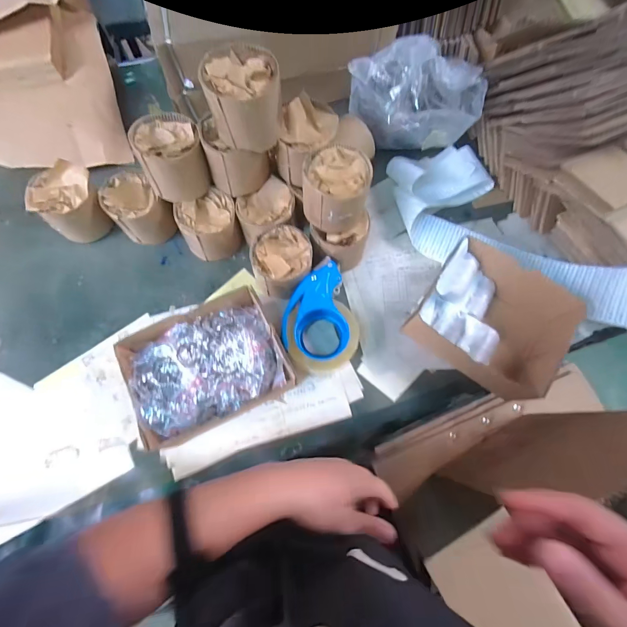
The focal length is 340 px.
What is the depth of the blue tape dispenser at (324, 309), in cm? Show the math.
Opposite edges: (326, 259), (326, 372)
True span ≈ 17.4 cm
Apparent span = 372 - 259 = 113 px
Distance from the camera = focal length * true span / apparent span = 340 * 17.4 / 113 = 52.4 cm
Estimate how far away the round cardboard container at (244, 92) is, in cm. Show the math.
Opposite edges: (240, 44), (240, 150)
True span ≈ 13.5 cm
Apparent span = 150 - 44 = 106 px
Distance from the camera = focal length * true span / apparent span = 340 * 13.5 / 106 = 43.3 cm
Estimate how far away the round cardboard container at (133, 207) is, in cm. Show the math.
Opposite edges: (109, 177), (168, 241)
True span ≈ 14.2 cm
Apparent span = sqrt((168 - 109)^2 + (241 - 177)^2) = 87 px
Distance from the camera = focal length * true span / apparent span = 340 * 14.2 / 87 = 55.5 cm
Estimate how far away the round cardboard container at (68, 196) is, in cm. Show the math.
Opposite edges: (57, 161), (95, 242)
True span ≈ 14.6 cm
Apparent span = sqrt((95 - 57)^2 + (242 - 161)^2) = 89 px
Distance from the camera = focal length * true span / apparent span = 340 * 14.6 / 89 = 55.8 cm
